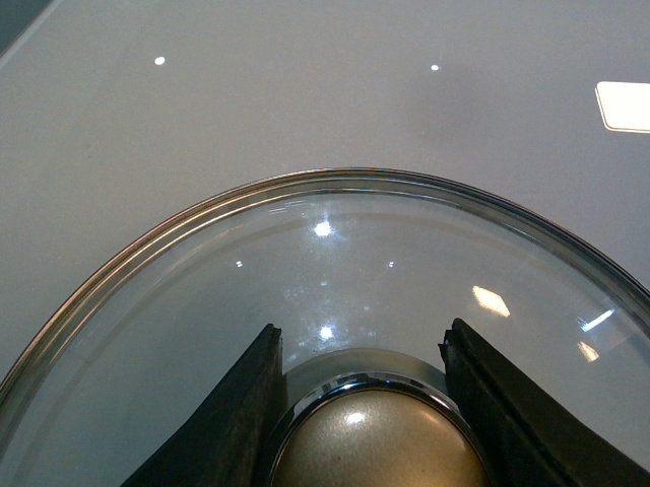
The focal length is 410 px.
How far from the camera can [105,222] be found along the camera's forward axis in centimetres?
19.3

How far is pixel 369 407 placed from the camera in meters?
0.077

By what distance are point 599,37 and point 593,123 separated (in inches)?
3.16

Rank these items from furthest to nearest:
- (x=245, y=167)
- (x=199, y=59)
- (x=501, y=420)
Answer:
(x=199, y=59)
(x=245, y=167)
(x=501, y=420)

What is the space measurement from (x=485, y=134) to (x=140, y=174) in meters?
0.180

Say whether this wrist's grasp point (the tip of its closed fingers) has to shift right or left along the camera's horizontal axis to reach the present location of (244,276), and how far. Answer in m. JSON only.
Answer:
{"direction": "left", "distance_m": 0.043}

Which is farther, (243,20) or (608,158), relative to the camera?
(243,20)

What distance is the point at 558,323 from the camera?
15.4cm

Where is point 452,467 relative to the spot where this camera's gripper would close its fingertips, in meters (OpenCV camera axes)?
(0.014, 0.018, -0.029)

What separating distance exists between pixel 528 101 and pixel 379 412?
0.685 ft

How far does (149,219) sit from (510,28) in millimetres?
247

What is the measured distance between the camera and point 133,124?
0.231 meters

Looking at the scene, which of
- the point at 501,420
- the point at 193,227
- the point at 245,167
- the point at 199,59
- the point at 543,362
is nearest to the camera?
the point at 501,420

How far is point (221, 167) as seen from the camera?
0.206m

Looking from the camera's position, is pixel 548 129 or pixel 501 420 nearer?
pixel 501 420

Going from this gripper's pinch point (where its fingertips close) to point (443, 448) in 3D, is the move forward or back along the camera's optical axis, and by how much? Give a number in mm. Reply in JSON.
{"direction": "back", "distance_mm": 28}

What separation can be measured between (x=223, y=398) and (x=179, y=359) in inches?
3.88

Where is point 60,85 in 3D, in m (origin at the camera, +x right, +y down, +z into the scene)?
(-0.168, -0.105, 0.256)

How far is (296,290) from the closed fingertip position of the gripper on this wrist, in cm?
7.3

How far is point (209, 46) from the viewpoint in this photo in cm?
26.8

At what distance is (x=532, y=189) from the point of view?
0.605 ft

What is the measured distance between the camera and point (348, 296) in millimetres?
169

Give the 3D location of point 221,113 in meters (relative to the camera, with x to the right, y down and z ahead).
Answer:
(-0.058, -0.078, 0.231)

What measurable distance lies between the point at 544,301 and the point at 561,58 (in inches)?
6.52

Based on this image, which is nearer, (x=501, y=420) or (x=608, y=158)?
(x=501, y=420)

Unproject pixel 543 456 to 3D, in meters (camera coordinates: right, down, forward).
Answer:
(0.033, 0.031, 0.061)

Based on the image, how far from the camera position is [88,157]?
0.219 metres
